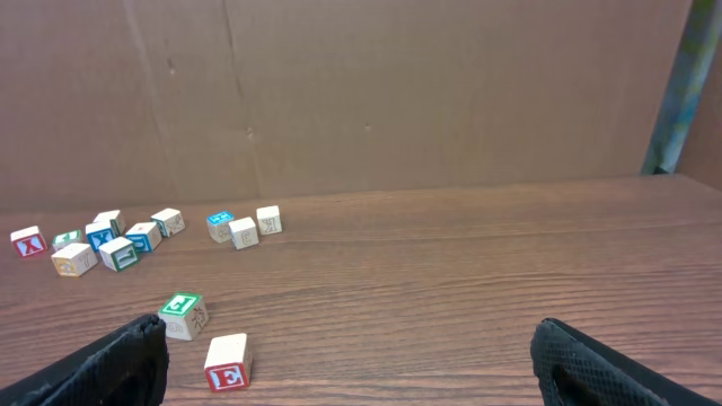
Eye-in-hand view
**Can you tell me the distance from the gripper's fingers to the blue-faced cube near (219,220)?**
Approximately 17.7 in.

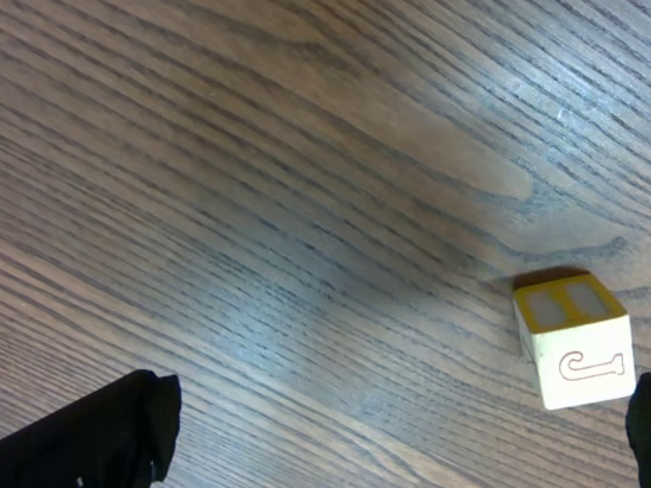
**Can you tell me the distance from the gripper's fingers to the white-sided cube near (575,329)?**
Approximately 2.8 in.

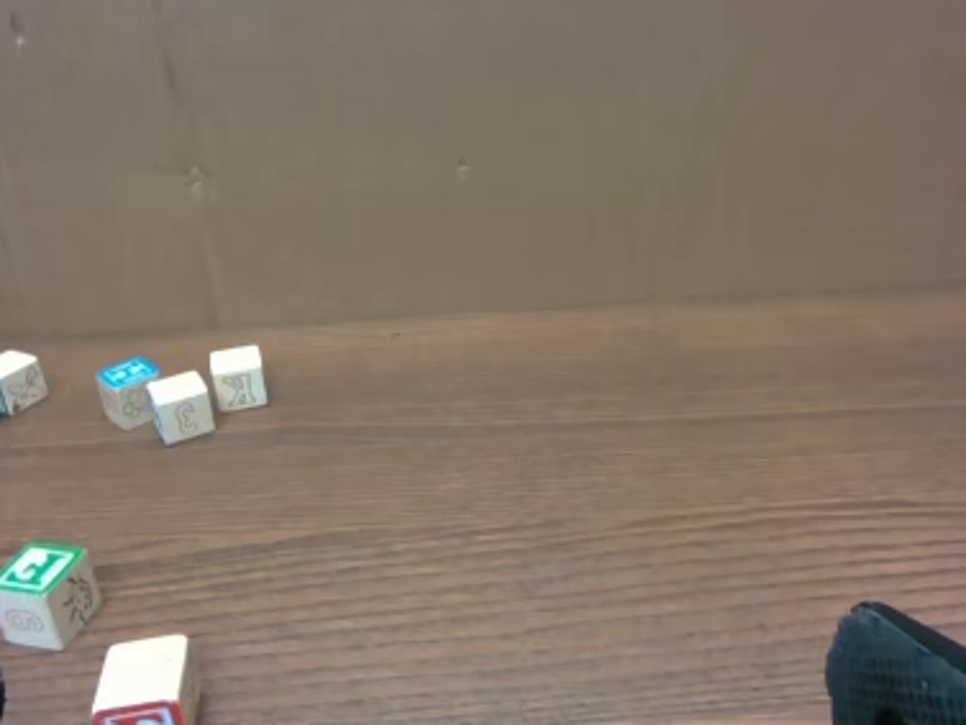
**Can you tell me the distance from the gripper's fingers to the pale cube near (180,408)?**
Approximately 16.3 in.

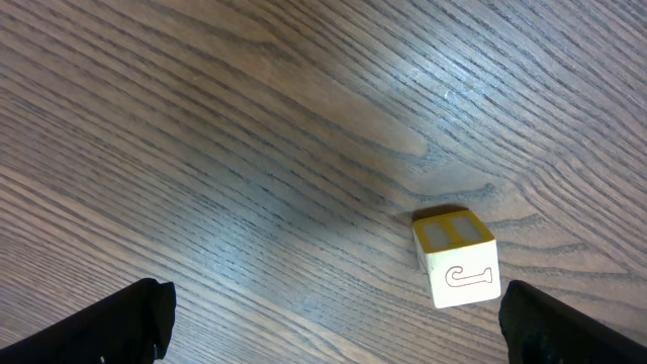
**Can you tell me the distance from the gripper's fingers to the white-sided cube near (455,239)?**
Approximately 3.0 in.

